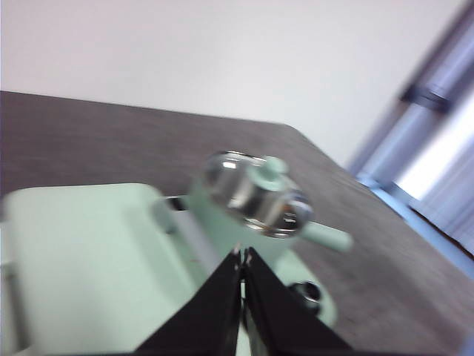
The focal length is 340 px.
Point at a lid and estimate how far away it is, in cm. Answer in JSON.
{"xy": [250, 187], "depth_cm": 40.6}
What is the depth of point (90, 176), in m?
0.533
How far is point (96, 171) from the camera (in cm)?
54.8
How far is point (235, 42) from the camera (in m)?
0.842
